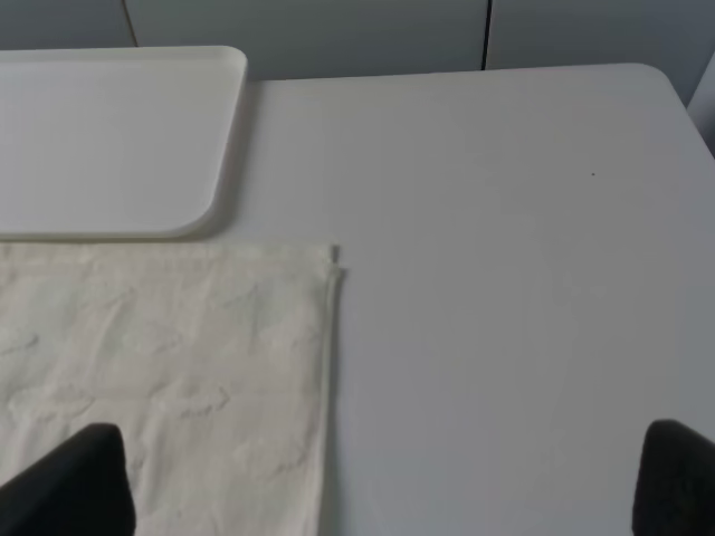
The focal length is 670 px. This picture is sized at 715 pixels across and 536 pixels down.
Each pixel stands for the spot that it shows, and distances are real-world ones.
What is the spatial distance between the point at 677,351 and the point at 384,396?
18.9 centimetres

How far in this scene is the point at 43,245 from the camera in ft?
1.71

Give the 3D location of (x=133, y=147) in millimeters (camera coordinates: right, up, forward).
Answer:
(-196, 110, 596)

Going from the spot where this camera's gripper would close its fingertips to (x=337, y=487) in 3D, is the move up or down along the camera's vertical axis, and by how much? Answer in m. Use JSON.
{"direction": "down", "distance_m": 0.090}

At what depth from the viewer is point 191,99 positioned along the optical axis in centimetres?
64.0

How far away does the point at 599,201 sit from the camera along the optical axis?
1.726 feet

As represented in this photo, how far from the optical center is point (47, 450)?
0.40 metres

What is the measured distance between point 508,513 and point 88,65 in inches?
22.93

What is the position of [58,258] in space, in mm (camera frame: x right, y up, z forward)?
(-223, 11, 508)

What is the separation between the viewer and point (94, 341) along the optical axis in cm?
45.3

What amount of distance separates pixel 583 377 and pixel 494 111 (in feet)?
0.93

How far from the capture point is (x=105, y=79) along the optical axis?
66.7 cm

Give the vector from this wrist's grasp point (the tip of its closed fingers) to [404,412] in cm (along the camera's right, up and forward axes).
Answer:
(2.5, -5.4, 29.2)

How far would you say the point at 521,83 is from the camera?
0.64m

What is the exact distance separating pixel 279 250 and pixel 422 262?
10.7 cm

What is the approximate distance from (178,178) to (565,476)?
1.240 feet

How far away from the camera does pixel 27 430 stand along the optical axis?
1.342ft

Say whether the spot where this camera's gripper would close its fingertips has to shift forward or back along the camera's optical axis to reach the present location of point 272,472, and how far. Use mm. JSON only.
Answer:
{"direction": "forward", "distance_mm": 266}

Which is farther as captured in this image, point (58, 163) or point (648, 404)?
point (58, 163)

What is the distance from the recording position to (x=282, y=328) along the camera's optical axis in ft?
1.49

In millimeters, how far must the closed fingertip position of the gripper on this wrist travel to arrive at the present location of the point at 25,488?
57

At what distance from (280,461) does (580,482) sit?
0.17 metres

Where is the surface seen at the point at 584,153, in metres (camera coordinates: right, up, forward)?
(0.190, 0.100, 0.564)
